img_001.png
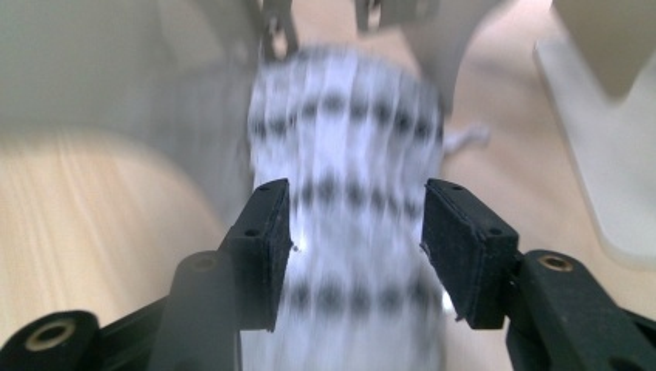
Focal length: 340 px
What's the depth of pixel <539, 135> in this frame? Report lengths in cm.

From where the picture was taken, pixel <539, 135> is about 16.6 cm away.

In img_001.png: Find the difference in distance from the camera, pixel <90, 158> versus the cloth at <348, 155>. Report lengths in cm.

With the cloth at <348, 155> set to zero depth, pixel <90, 158> sits at 4.3 cm.

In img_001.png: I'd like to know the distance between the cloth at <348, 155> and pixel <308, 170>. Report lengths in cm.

The distance of the cloth at <348, 155> from pixel <308, 170> is about 2.1 cm.

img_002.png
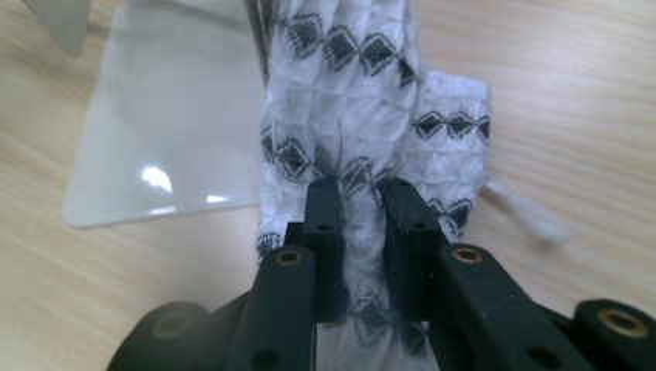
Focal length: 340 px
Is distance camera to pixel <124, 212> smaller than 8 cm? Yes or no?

no

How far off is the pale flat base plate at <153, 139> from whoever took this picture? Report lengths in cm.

Looking through the camera, the pale flat base plate at <153, 139> is about 14.3 cm away.

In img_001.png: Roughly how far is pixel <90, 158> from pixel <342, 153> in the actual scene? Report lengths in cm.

Straight-line distance, pixel <90, 158> to pixel <342, 153>: 15.9 cm.

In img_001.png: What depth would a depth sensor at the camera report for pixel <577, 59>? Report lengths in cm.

The camera sees pixel <577, 59> at a depth of 18.8 cm.

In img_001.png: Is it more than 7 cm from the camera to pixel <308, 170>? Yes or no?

yes

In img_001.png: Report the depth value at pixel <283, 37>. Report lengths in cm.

Pixel <283, 37> has a depth from the camera of 18.5 cm.

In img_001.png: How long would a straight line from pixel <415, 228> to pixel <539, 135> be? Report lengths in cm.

As the crow flies, pixel <415, 228> to pixel <539, 135> is 8.3 cm.

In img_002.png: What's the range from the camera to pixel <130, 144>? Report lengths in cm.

Pixel <130, 144> sits 14.2 cm from the camera.

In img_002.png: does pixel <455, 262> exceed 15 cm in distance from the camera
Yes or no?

no

